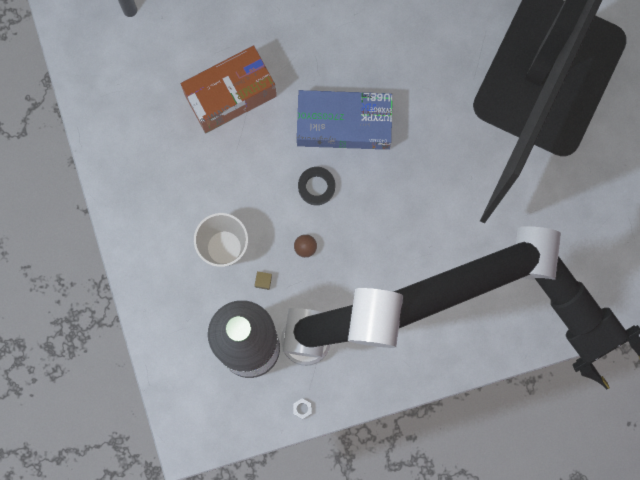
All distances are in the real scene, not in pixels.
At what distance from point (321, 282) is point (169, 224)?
0.787 ft

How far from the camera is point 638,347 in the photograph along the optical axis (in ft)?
5.96

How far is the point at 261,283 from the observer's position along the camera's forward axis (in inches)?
80.33

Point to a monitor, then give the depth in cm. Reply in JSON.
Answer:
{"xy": [527, 77], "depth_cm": 208.5}

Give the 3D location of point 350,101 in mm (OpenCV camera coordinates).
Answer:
(44, -202, 2053)

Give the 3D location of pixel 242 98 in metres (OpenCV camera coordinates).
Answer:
(-0.112, -0.204, 2.030)

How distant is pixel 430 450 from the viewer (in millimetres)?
2813

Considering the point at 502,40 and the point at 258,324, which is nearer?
the point at 258,324

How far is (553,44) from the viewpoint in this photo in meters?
1.91

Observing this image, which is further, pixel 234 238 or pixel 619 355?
pixel 619 355

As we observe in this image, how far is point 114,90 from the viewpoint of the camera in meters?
2.11

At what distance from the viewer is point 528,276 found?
1768mm

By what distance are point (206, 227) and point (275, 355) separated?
21.7cm

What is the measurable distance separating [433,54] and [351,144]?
193mm

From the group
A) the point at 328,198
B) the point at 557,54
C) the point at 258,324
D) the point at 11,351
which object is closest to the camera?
the point at 258,324

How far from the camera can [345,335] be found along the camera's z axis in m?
1.66

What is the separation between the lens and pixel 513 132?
208.8cm

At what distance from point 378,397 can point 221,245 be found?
1.047 feet
